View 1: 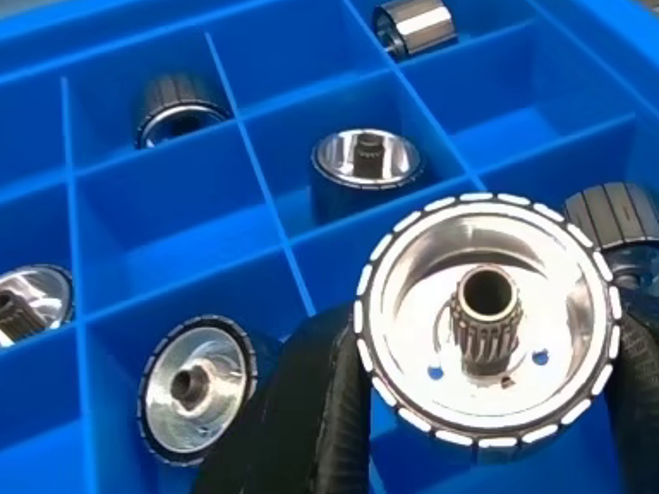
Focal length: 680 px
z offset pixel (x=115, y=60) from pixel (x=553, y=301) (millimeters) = 143
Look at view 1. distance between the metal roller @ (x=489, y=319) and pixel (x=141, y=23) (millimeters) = 194
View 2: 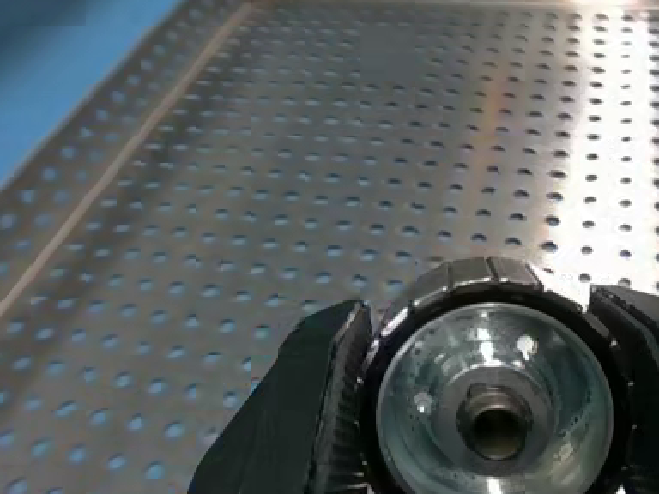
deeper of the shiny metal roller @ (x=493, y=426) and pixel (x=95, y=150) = pixel (x=95, y=150)
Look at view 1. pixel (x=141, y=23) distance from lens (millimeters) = 240
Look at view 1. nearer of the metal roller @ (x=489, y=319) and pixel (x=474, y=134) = metal roller @ (x=489, y=319)
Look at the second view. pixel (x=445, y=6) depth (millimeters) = 410
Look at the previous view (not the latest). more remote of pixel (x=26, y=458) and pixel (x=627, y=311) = pixel (x=26, y=458)
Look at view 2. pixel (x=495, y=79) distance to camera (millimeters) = 347
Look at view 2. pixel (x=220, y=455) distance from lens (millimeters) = 71
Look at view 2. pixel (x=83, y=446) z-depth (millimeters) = 249
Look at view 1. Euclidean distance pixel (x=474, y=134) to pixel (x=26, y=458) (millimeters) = 168
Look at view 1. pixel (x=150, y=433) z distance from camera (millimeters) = 165
